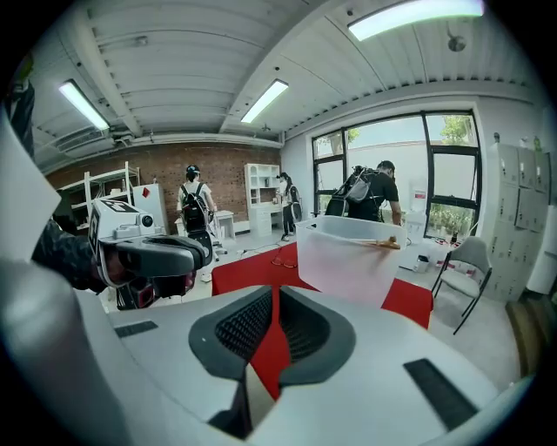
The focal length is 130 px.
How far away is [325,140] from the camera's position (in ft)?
8.960

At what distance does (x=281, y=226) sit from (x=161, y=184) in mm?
3406

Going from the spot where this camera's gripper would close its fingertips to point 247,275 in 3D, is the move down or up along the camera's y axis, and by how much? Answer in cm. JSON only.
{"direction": "down", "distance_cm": 18.6}

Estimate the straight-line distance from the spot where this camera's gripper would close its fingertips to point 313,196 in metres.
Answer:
3.420

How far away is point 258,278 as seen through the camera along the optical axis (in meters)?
0.549

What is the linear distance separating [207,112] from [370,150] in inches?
136.77

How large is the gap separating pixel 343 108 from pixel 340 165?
3.973ft

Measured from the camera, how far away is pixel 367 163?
2152 mm

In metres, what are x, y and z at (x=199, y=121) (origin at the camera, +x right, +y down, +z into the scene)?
(-1.879, -2.488, 2.504)

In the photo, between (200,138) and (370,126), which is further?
(200,138)

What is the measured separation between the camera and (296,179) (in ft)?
11.604

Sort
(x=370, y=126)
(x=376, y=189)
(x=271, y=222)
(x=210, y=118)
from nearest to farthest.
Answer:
(x=376, y=189)
(x=370, y=126)
(x=210, y=118)
(x=271, y=222)

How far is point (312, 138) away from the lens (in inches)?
120.28

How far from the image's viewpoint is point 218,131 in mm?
2981

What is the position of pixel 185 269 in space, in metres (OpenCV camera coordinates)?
(-0.088, 0.046, 0.110)

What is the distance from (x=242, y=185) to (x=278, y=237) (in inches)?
70.59

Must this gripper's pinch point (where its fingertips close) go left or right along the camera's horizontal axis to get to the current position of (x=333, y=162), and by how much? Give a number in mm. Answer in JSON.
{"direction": "right", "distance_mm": 1308}

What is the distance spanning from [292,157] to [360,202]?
9.957 ft

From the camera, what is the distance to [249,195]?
144.12 inches

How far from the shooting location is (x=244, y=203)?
12.481 feet

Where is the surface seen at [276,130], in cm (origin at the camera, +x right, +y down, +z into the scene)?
(-0.2, -270.9, 340.7)

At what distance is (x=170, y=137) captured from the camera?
218.9cm

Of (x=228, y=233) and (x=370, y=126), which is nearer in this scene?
(x=370, y=126)

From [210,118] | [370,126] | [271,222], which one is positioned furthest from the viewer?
[271,222]

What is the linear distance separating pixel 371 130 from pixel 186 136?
12.955 ft

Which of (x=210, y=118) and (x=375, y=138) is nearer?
(x=375, y=138)

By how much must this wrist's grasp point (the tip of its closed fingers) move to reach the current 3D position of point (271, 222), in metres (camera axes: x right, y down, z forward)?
(-0.128, -0.062, 3.877)
